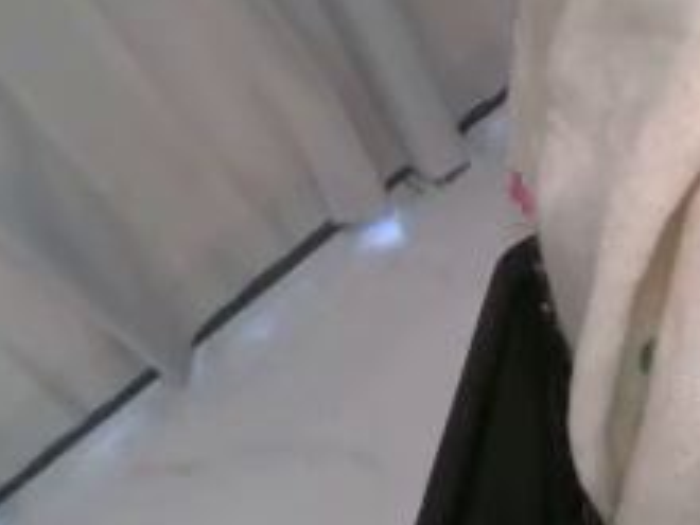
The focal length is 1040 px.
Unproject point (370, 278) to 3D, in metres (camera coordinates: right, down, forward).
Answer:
(0.039, 0.027, 1.612)

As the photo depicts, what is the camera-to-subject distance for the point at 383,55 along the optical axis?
4.938ft

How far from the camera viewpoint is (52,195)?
1.409m

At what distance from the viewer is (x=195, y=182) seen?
60.36 inches

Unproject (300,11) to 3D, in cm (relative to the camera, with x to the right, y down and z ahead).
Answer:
(-6.1, -34.3, 144.6)

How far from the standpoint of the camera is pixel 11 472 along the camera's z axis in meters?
1.595

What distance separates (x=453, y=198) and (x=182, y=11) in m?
0.519

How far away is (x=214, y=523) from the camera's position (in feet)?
4.705

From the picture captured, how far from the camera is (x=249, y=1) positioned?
1.414 m

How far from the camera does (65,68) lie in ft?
4.358

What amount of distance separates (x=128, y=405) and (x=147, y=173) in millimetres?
374

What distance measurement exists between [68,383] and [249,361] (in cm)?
26.3

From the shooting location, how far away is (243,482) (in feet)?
4.785

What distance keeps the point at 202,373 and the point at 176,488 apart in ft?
0.634

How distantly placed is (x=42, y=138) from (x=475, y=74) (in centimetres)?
69.8

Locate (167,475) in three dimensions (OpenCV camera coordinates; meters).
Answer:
(-0.255, 0.308, 1.517)

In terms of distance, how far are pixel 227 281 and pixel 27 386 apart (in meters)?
0.324

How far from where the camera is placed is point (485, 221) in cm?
159.5
